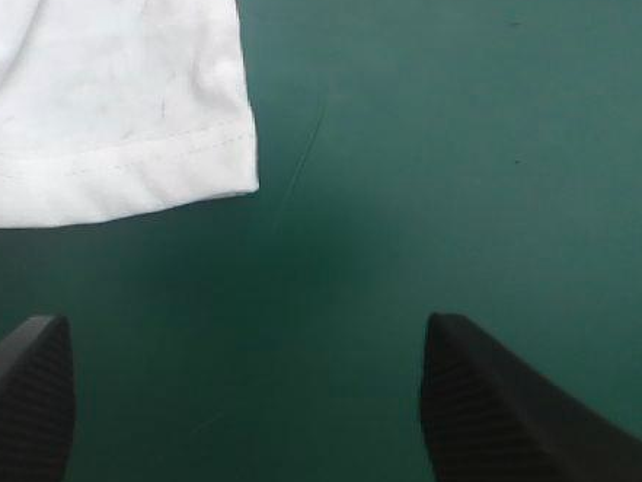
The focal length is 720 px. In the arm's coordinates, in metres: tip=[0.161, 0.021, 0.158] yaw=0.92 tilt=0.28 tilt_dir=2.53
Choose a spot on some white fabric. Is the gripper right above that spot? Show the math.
White fabric: at (5, 37)
Spot straight below the gripper: (241, 262)
Error right in the image ≈ -0.066 m
Error up in the image ≈ 0.064 m
Image right, in the arm's axes = (cos(yaw), sin(yaw)) = (cos(0.92), sin(0.92)) = (0.606, 0.796)
Image up, in the arm's axes = (-sin(yaw), cos(yaw)) = (-0.796, 0.606)
Move = error right · image right + error up · image up = -0.066 · (0.606, 0.796) + 0.064 · (-0.796, 0.606) = (-0.091, -0.014) m
Target = tip + move = (0.161, 0.021) + (-0.091, -0.014) = (0.070, 0.007) m
Distance to move = √((-0.091)² + (-0.014)²) = 0.092 m
Lined up (within 0.02 m)? 0.092 ≥ 0.02, so no
